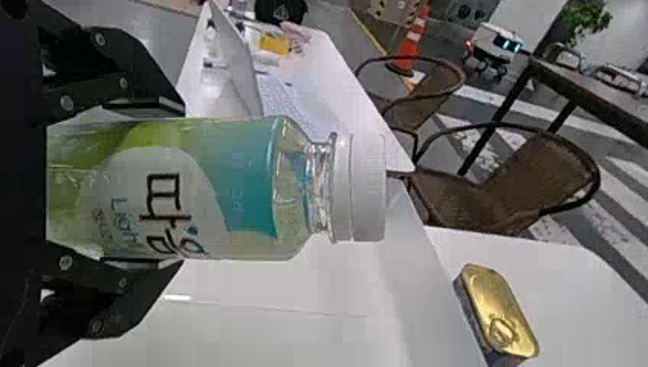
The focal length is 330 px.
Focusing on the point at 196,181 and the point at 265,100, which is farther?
the point at 265,100

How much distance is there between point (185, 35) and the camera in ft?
10.420

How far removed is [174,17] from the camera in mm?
3467

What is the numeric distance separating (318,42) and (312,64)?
348mm

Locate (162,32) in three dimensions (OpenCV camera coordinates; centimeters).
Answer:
(-151.3, -140.0, 307.2)

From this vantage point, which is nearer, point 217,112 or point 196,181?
point 196,181

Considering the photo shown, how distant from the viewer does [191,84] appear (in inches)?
33.73

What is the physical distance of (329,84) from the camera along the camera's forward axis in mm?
1134

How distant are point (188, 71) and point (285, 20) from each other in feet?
2.545

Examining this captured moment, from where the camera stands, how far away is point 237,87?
2.865 feet

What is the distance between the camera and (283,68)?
44.18 inches

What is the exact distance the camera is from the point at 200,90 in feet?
2.767

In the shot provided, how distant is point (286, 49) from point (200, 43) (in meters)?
0.309

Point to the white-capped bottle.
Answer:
(249, 187)

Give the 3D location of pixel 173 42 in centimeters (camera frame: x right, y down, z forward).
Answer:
(-137.2, -127.6, 298.6)

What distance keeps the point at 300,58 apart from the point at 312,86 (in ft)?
0.811

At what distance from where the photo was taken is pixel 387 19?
7.164 metres
